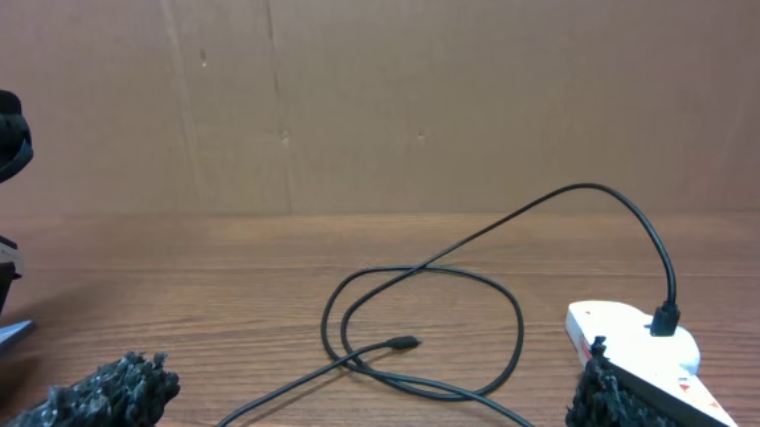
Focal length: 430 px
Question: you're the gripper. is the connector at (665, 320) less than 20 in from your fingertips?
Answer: Yes

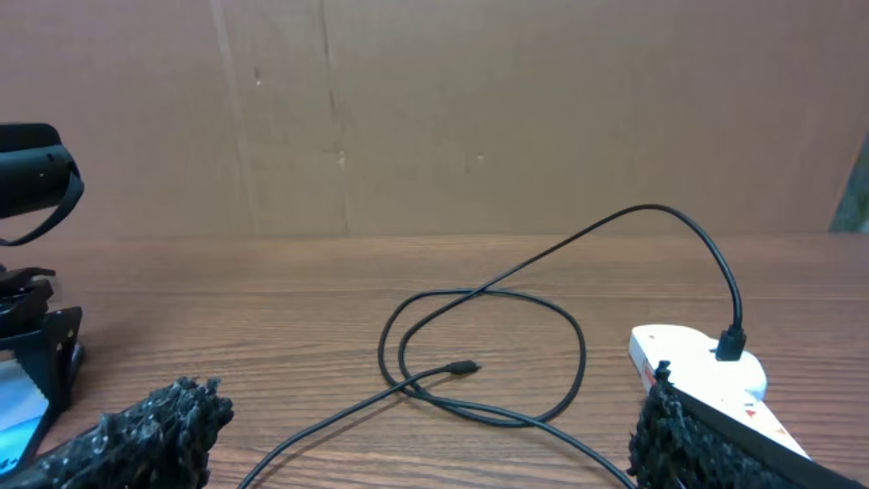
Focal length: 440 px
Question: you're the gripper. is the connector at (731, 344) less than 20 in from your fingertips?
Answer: Yes

